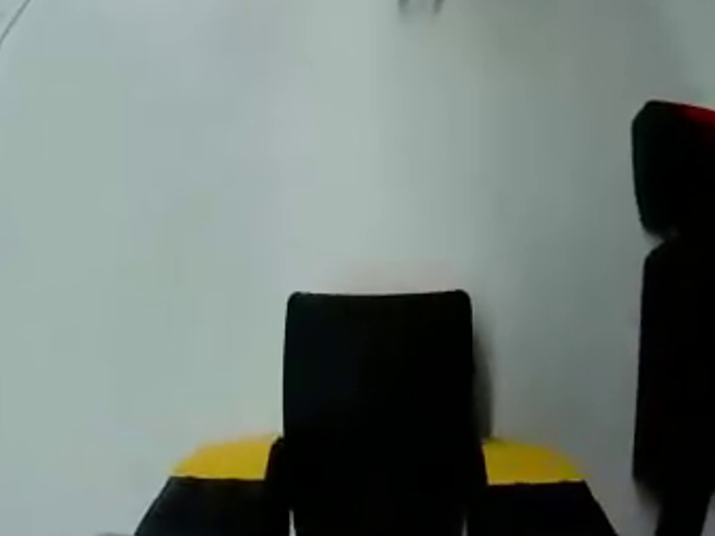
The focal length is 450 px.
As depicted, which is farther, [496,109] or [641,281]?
[496,109]

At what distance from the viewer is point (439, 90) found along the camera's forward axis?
0.166m

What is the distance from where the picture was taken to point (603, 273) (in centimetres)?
13.6

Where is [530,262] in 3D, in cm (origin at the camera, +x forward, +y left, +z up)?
(14.2, -5.7, 0.1)

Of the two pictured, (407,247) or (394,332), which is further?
(407,247)

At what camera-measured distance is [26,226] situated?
0.187m

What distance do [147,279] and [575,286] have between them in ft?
0.514

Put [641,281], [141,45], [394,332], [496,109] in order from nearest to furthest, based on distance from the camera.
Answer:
1. [394,332]
2. [641,281]
3. [496,109]
4. [141,45]

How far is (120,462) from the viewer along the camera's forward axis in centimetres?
14.5

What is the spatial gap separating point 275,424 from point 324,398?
43 millimetres

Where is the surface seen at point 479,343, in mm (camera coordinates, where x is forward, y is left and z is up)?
(138, -38, -24)

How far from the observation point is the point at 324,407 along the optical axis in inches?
4.22

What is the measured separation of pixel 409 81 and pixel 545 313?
0.104 meters

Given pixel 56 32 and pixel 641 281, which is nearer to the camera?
pixel 641 281

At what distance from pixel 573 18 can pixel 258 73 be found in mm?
149

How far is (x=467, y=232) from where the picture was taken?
0.487 ft

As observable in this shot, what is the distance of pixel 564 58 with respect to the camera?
0.161 meters

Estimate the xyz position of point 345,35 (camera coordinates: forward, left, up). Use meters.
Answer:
(0.183, 0.006, 0.104)

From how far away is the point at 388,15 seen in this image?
183 millimetres

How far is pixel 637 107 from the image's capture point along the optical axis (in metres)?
0.150

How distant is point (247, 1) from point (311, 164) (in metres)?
0.115

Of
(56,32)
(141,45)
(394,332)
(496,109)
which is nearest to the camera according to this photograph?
(394,332)

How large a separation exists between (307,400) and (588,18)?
0.198 metres
